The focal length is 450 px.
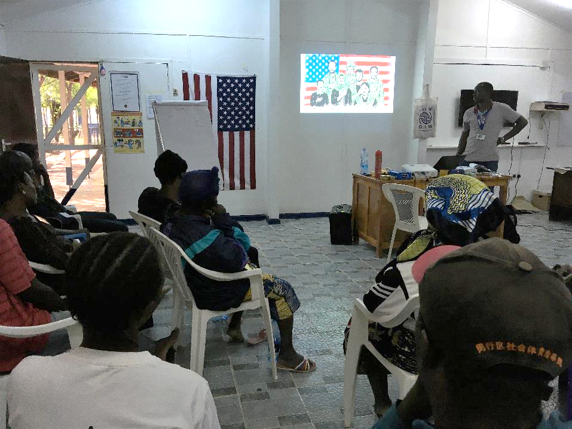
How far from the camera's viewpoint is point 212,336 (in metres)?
2.88

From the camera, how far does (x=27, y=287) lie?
6.07ft

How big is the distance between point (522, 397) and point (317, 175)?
5.86 m

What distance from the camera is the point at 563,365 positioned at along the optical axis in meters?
0.58

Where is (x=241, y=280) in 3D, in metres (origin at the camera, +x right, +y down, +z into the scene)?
(-0.23, 0.34, 2.30)

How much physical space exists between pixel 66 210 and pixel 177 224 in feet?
6.61

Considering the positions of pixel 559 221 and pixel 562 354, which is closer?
pixel 562 354

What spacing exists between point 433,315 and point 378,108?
6076 millimetres

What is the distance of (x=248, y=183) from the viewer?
6.20 metres

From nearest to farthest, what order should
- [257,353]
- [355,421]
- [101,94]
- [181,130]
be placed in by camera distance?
[355,421], [257,353], [181,130], [101,94]

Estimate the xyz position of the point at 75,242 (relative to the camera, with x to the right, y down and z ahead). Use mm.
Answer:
(-1232, 166, 2604)

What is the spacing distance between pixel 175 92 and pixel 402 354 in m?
4.90

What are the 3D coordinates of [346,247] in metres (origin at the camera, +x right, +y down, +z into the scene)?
(0.67, 0.36, 4.93)

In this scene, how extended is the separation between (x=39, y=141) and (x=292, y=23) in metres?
3.56

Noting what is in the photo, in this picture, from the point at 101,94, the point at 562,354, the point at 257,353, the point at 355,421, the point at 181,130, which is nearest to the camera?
the point at 562,354

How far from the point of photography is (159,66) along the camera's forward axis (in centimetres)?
559

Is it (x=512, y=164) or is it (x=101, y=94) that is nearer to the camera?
(x=101, y=94)

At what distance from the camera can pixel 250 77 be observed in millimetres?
5906

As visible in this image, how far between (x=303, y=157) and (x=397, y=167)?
56.8 inches

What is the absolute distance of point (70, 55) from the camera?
5.34 meters

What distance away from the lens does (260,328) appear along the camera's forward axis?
2971mm

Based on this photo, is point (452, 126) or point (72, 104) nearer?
point (72, 104)

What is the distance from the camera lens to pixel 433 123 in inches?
229
